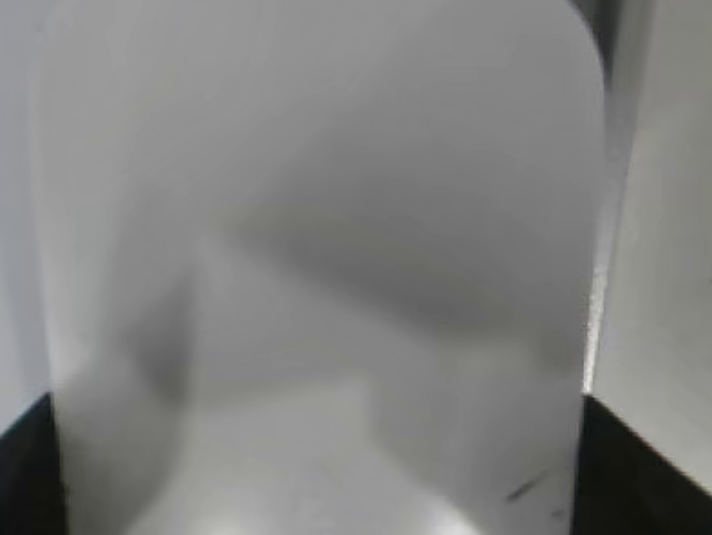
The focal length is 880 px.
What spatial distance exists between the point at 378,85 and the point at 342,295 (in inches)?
0.89

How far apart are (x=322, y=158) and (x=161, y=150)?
1.7cm

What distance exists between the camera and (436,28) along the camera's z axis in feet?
0.29

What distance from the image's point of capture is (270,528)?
104mm

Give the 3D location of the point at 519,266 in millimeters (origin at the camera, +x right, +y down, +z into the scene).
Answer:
(18, 0, 96)

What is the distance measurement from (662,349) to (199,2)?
0.346 ft

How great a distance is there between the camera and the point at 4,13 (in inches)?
5.25

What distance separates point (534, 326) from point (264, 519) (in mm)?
38

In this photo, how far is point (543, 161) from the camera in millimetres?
94

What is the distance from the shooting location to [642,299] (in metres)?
0.15

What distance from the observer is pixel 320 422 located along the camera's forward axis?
0.326 feet

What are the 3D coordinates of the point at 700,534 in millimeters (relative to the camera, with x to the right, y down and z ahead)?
(31, 24, 82)

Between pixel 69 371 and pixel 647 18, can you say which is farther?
pixel 647 18

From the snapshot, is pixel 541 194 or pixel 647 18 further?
pixel 647 18

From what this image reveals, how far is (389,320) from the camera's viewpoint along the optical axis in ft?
0.32

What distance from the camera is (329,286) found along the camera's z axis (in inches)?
3.75

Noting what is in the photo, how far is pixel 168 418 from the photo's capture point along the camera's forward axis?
0.325ft

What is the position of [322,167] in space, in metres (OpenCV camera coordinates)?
(-0.004, -0.010, 0.092)

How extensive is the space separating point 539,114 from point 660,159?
0.06 m

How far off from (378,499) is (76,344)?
39 mm
